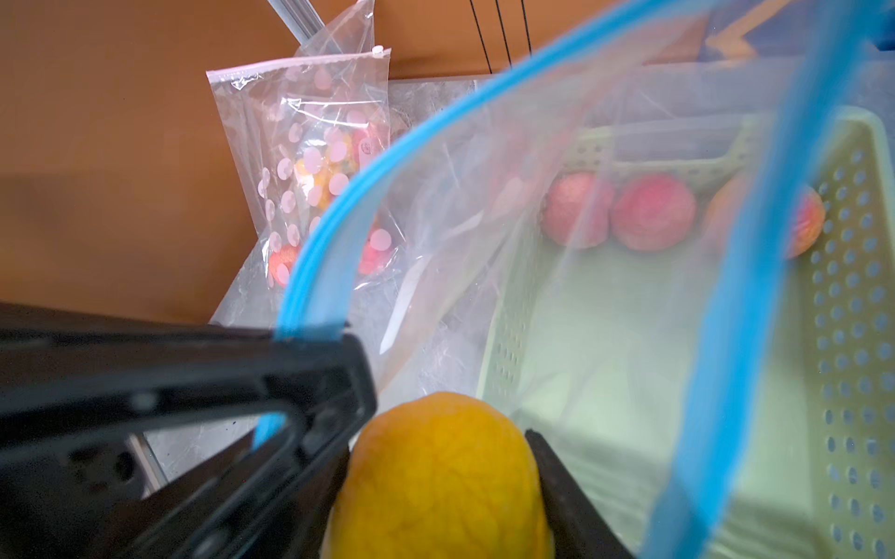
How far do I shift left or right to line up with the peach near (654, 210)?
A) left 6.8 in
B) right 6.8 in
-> B
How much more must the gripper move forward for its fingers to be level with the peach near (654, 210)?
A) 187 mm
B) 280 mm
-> A
